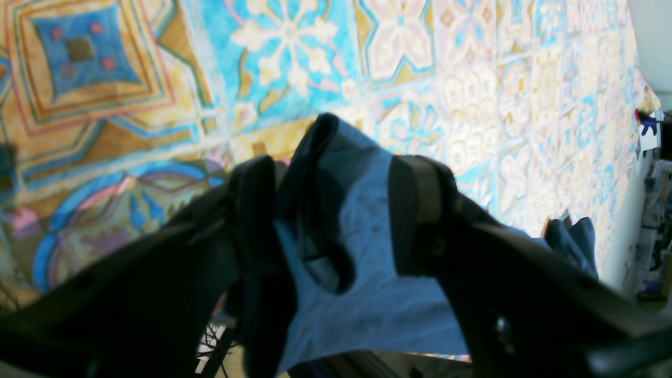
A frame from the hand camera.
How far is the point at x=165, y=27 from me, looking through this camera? Approximately 120 mm.
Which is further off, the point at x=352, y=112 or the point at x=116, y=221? The point at x=352, y=112 sits farther back.
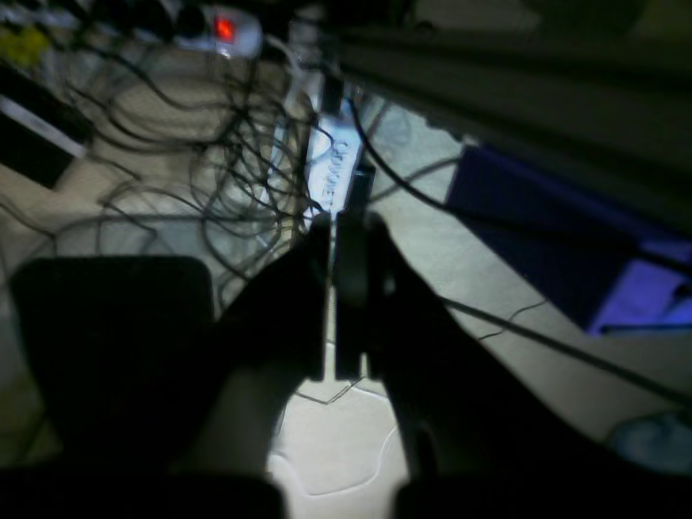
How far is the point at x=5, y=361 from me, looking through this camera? Approximately 297 mm.
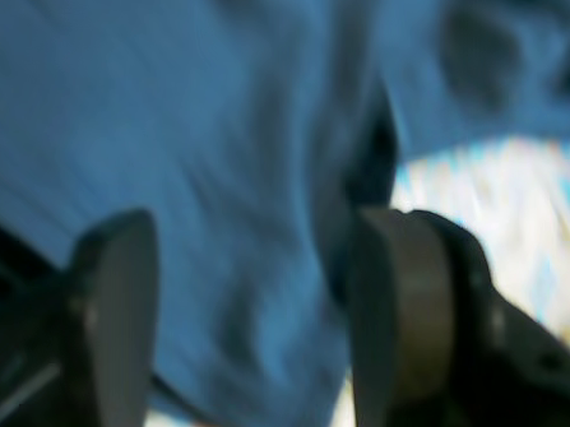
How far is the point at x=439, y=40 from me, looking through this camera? Approximately 293 mm.
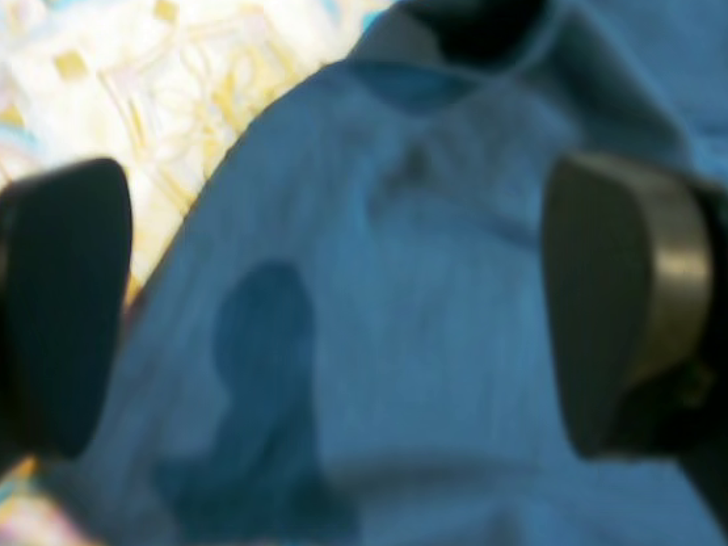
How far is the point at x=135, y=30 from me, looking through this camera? Approximately 205 mm.
